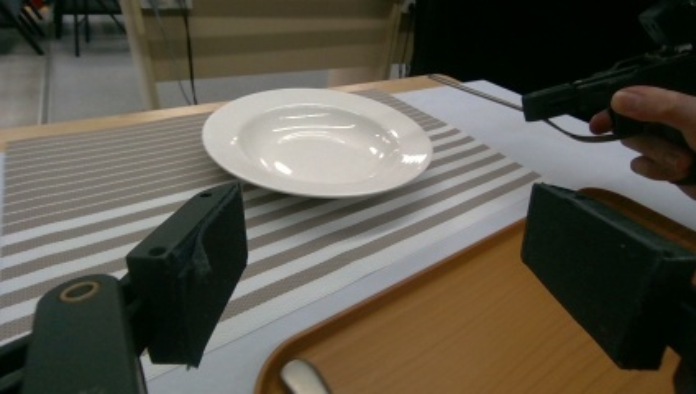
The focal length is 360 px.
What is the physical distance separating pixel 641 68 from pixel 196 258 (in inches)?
13.28

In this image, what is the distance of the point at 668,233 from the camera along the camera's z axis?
1.028ft

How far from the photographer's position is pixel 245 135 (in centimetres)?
34.2

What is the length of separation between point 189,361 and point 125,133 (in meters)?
0.369

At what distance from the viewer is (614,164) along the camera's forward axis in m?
0.427

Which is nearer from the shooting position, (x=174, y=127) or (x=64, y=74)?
(x=174, y=127)

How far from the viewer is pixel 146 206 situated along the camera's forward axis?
0.278 metres

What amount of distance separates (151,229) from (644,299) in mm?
278

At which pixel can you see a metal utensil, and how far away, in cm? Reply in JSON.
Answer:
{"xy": [302, 376], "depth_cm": 17.5}

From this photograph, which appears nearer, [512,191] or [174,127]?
[512,191]

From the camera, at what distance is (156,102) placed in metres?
1.492

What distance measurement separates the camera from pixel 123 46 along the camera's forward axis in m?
2.847

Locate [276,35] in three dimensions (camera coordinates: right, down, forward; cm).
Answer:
(-30.6, -70.7, 155.6)

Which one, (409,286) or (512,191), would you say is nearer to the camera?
(409,286)

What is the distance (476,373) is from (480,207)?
167 mm

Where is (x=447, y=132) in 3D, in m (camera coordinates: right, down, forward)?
(0.129, -0.081, 0.452)

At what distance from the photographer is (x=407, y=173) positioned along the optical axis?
0.982ft

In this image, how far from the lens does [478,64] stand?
4.434 feet
